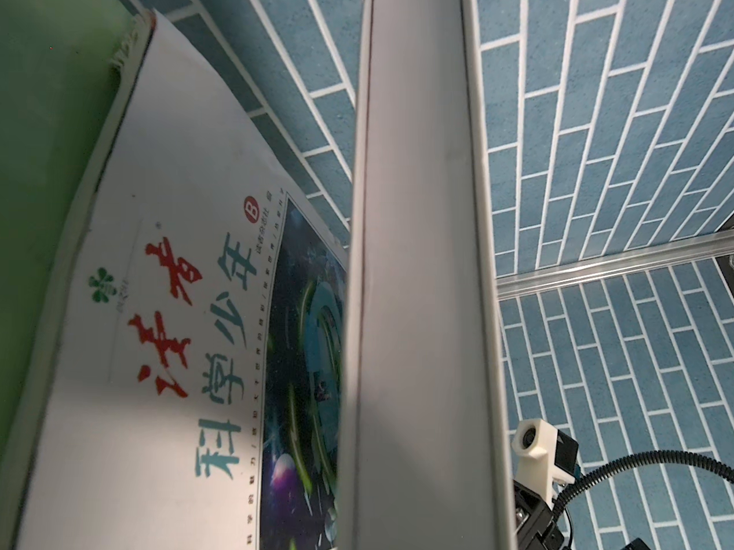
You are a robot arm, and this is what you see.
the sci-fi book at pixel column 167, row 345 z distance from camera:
0.13 meters
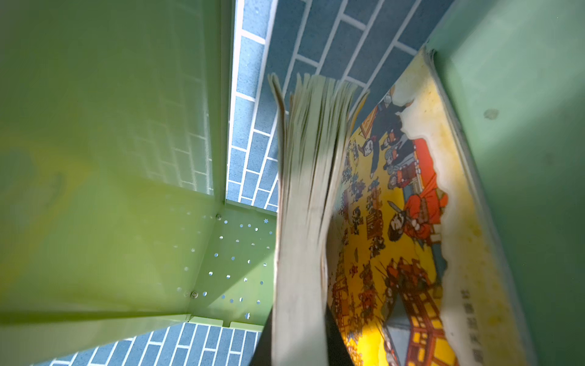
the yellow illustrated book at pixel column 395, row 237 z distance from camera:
0.13 meters
